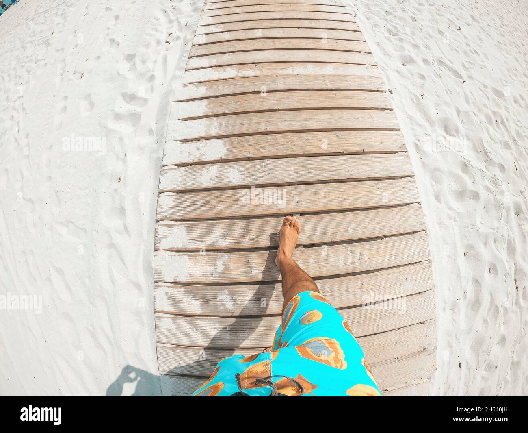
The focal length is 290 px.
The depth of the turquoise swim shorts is 65 centimetres.
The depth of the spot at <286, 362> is 64 centimetres.
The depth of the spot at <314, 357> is 66 centimetres.
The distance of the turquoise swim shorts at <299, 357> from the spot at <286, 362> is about 3 centimetres.
